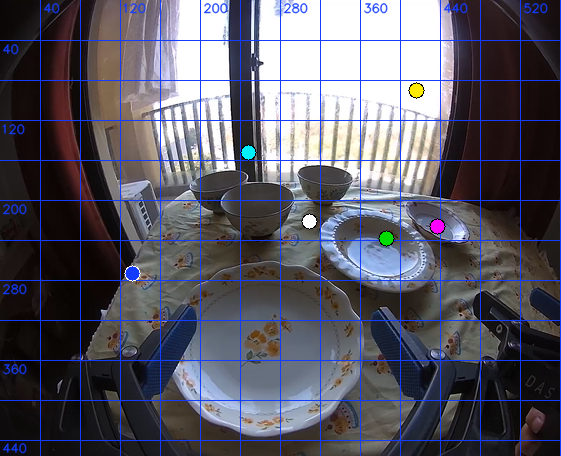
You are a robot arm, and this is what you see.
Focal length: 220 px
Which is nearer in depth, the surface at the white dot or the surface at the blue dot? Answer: The surface at the blue dot.
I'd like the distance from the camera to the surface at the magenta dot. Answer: About 0.423 m.
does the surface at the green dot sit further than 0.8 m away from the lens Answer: No.
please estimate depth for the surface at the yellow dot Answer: About 0.514 m.
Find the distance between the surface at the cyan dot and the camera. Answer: About 0.656 m.
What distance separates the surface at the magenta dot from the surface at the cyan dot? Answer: About 0.596 m.
